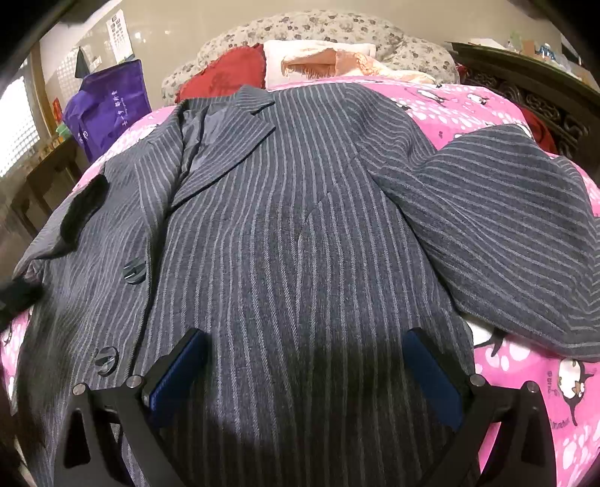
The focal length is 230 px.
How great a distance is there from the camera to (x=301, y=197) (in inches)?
6.30

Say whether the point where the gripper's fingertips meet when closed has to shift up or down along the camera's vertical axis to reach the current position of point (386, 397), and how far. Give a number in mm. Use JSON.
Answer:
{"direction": "down", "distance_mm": 23}

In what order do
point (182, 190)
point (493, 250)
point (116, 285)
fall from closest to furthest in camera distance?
point (493, 250), point (116, 285), point (182, 190)

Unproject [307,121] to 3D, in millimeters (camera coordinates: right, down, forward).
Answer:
(6, -148, 207)

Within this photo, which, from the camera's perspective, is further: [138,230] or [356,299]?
[138,230]

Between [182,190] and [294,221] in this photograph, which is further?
[182,190]

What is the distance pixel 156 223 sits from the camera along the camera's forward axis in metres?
0.147

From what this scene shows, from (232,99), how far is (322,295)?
323 mm

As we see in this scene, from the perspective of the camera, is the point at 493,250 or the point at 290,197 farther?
the point at 290,197

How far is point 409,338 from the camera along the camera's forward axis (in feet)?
0.305

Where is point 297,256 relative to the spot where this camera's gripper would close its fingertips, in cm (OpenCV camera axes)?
(-0.3, -4.1, 0.0)

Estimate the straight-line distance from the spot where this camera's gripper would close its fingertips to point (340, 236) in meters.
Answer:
0.057

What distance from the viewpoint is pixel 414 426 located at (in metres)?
0.075

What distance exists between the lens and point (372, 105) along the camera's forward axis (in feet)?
0.603

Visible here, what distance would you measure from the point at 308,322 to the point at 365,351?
3.0 cm

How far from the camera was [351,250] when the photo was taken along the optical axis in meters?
0.126

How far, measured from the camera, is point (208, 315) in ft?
0.367

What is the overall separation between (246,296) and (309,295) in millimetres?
33

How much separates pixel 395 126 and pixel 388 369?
199 millimetres

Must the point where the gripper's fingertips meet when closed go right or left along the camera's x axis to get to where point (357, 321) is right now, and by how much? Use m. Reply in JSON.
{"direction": "right", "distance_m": 0.025}

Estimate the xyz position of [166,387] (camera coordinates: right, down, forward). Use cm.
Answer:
(-4.9, 4.5, 6.5)

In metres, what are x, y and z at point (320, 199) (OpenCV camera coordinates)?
(0.013, -0.045, 0.155)

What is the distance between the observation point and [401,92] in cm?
25.4

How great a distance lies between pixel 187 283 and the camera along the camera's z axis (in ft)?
0.414

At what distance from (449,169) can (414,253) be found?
0.239 ft

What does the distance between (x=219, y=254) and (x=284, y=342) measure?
70 millimetres

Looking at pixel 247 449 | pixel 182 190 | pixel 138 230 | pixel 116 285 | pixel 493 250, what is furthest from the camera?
pixel 182 190
